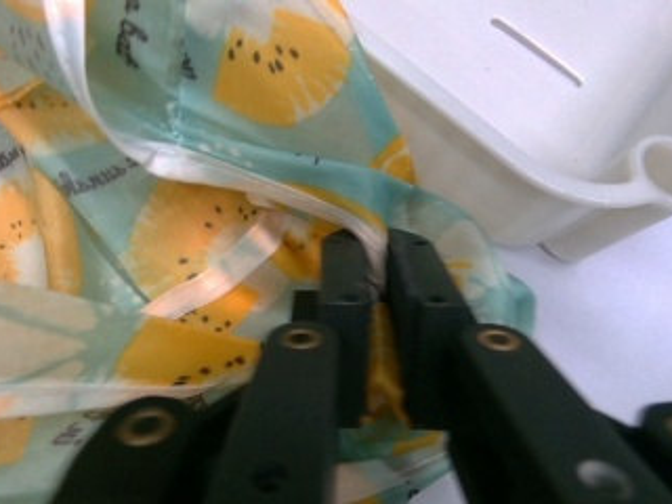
Operator: Find the distance between the tray seen at (561, 158) and point (171, 255). Use mm.
Robot: roughly 112 mm
Operator: How far off is the cloth seen at (99, 211) from point (240, 124)? Use mm.
Robot: roughly 37 mm
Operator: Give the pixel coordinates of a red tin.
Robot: no red tin in view
